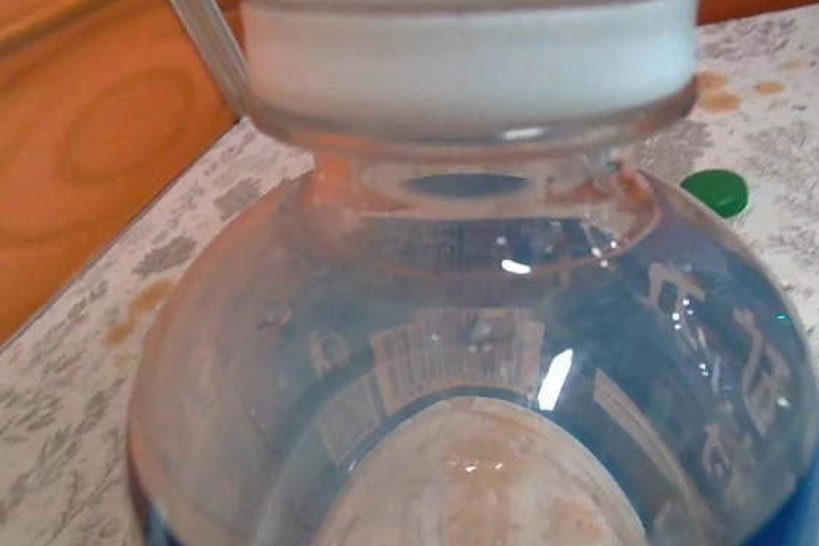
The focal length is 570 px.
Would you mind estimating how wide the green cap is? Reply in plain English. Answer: Edge to edge, the green cap spans 3.8 centimeters.
